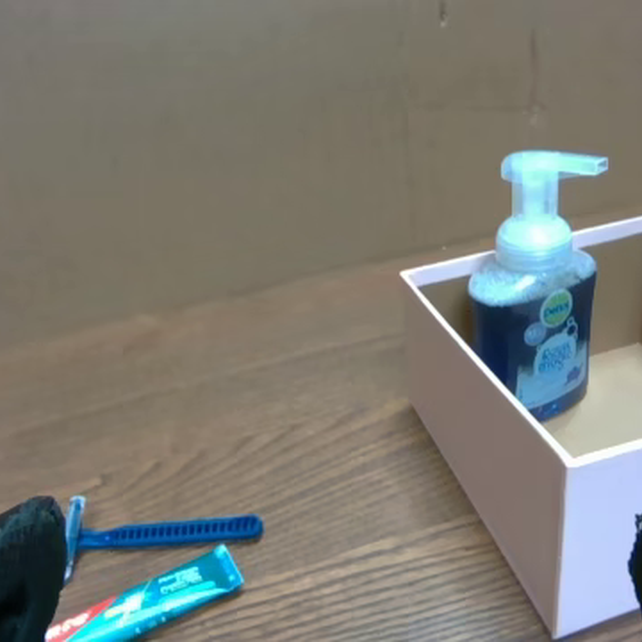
Should someone who says the bottle at (532, 284) appears left of the gripper in the wrist camera view be corrected? Yes
If the gripper moved a little to the right in this view, would it get closer to the toothpaste at (202, 580)? No
If the robot finishes with the bottle at (532, 284) and moves on to the toothpaste at (202, 580), is its sideways motion in the image to the left or right? Left
Viewing this photo on a small screen that starts at the top and scrolls down, which of the toothpaste at (202, 580) or the bottle at (532, 284) comes into view last? The toothpaste
